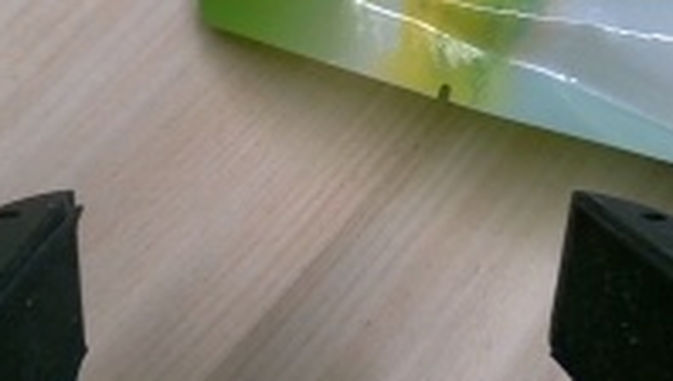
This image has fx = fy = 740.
Q: How far off is point (545, 158) from whoever took this picture (centimeters)?
A: about 16.3 cm
Q: Looking at this photo, what's the depth of point (83, 192) (centimeters)?
A: about 12.9 cm
Q: Does the gap between the lens and point (154, 209) exceed 20 cm?
A: no
Q: Which lies at a shorter distance from the camera: point (324, 151) or point (134, 290)?
A: point (134, 290)
Q: What's the camera's distance to point (494, 277) (centimeters)?
A: about 15.0 cm
Q: What's the range from the camera to point (341, 52) (centimeters)?
A: about 14.2 cm
Q: If you measured straight from point (324, 151) to point (134, 290) with a ruler, what would you get (centimeters)?
A: about 4.6 cm
